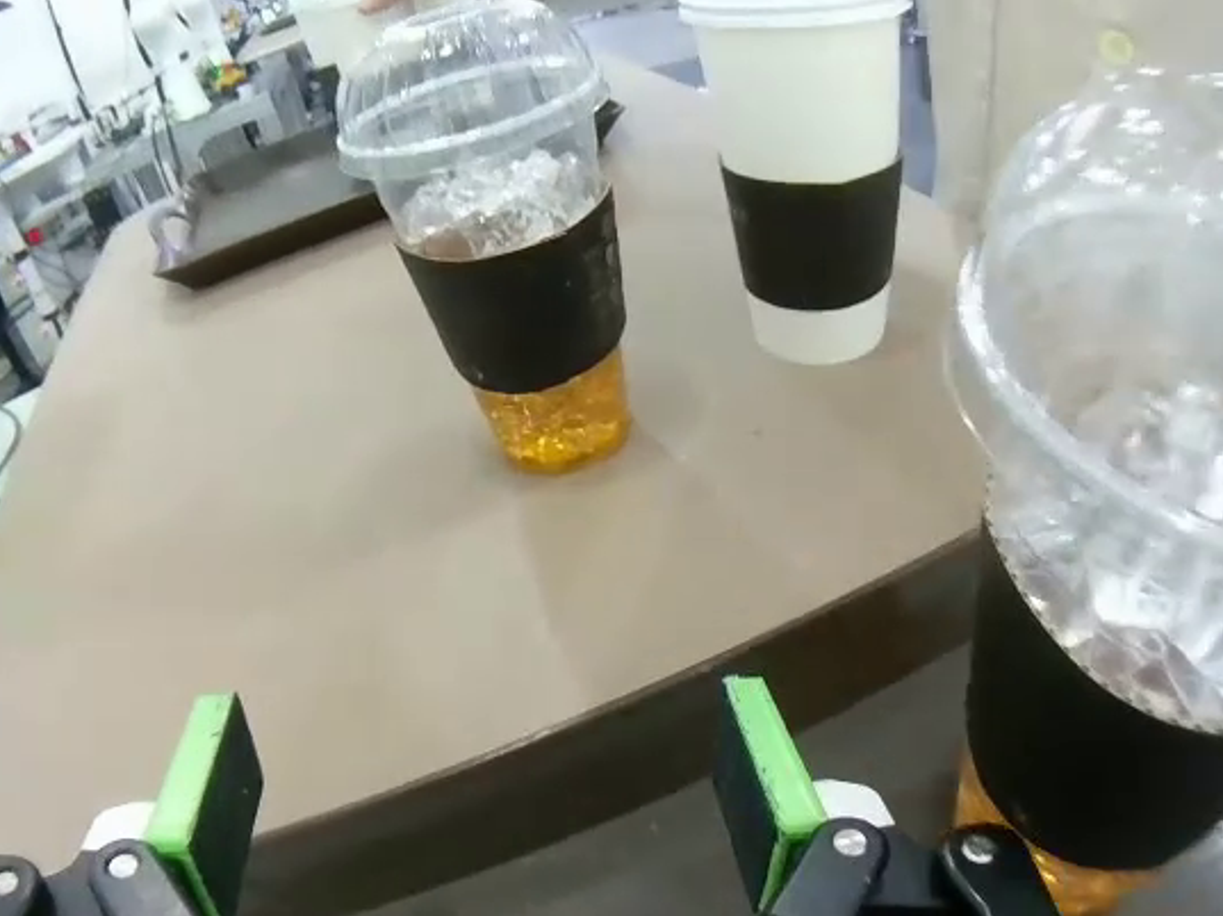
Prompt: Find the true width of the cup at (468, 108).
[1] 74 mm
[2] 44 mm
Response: 1

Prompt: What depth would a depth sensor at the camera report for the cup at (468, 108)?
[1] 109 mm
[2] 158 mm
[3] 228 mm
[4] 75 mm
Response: 3

